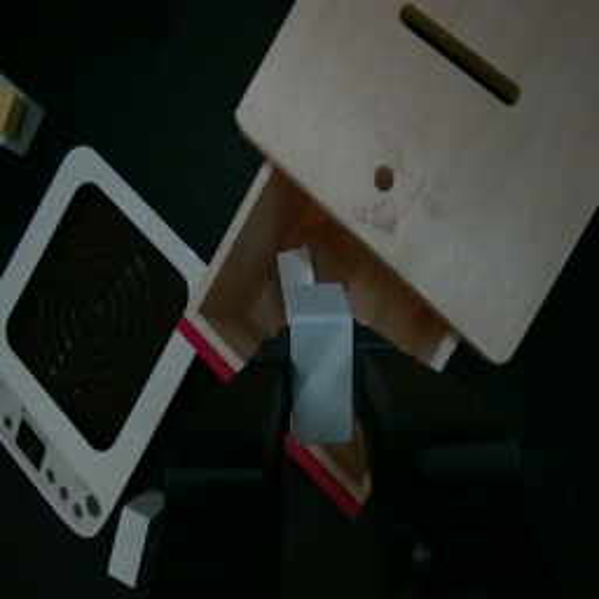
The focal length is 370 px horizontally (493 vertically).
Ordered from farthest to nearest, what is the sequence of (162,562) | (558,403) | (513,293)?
(558,403) > (513,293) > (162,562)

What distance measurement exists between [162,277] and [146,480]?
0.376 ft

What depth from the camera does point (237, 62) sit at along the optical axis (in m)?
0.28

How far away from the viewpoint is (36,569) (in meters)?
0.28

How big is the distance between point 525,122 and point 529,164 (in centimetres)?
1.4

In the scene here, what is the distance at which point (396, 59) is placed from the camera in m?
0.16

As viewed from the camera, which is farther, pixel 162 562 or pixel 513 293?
pixel 513 293

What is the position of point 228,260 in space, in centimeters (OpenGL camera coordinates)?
(-3.5, 1.3, -17.7)

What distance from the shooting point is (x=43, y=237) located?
27.4 centimetres

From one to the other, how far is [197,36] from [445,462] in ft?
1.00

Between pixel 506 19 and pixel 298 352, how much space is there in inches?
5.55

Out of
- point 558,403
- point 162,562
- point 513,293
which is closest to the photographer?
point 162,562

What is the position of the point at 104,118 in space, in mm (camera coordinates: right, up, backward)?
(-161, 110, -296)

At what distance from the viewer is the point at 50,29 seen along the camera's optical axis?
31.5cm

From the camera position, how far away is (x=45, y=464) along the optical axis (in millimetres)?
266

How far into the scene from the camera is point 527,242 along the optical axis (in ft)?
0.49

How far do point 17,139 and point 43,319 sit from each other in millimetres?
118

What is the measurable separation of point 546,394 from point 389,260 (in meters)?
0.15

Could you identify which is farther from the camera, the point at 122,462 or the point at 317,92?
the point at 122,462

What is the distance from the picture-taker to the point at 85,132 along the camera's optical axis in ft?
0.98

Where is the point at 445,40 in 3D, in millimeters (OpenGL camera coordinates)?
(64, 86, -162)

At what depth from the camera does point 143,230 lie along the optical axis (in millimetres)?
262

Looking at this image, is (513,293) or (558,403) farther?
(558,403)
